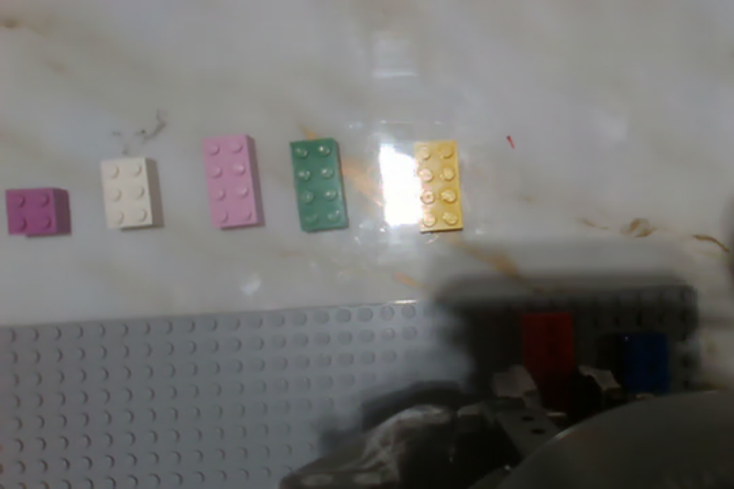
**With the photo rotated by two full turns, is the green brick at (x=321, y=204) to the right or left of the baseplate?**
right

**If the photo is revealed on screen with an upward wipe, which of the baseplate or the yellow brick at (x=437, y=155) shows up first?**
the baseplate

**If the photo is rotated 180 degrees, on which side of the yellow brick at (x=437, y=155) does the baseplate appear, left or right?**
right

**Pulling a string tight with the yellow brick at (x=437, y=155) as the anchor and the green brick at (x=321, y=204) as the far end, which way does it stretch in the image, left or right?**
left

